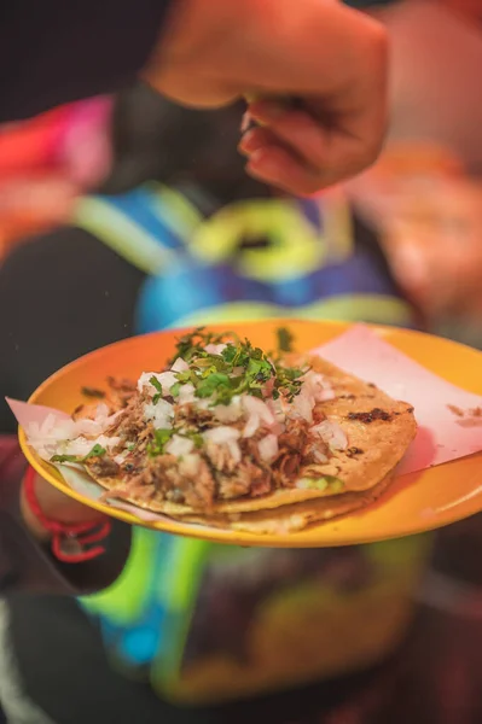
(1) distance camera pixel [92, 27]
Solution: roughly 33.4cm
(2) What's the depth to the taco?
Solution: roughly 41.1cm
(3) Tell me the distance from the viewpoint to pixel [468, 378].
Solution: roughly 49.9cm
